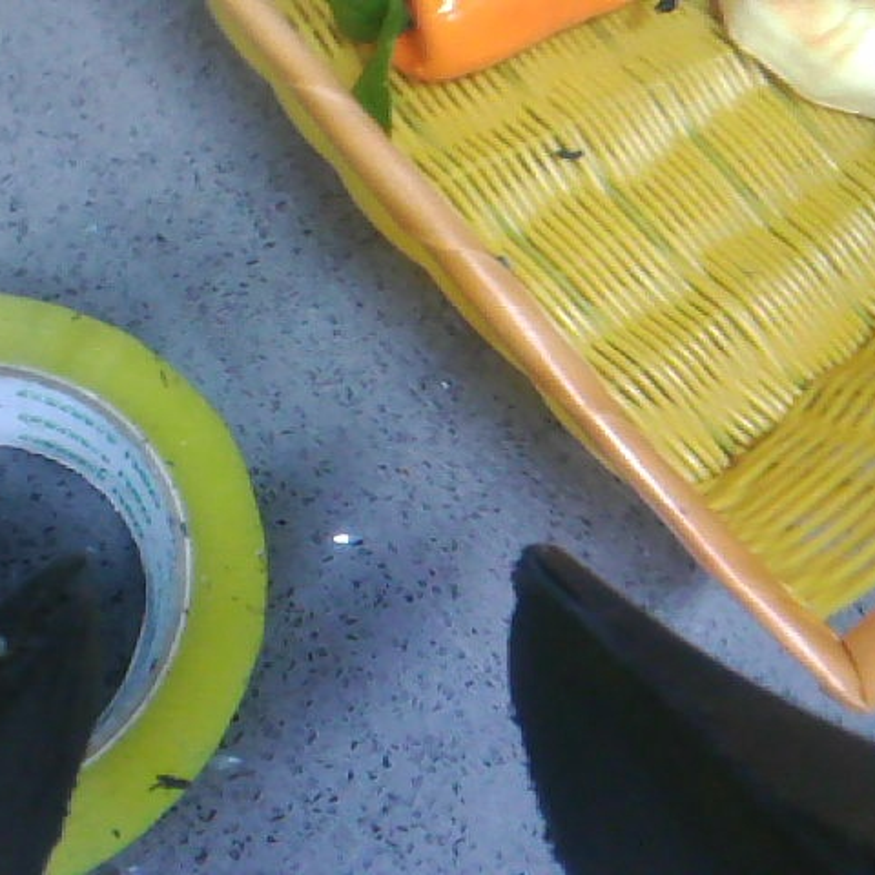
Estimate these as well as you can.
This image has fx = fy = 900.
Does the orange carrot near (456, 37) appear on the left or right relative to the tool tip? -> Right
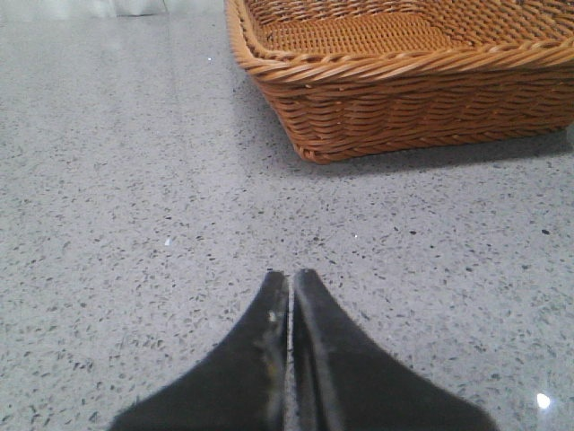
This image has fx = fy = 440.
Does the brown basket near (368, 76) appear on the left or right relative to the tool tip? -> Right
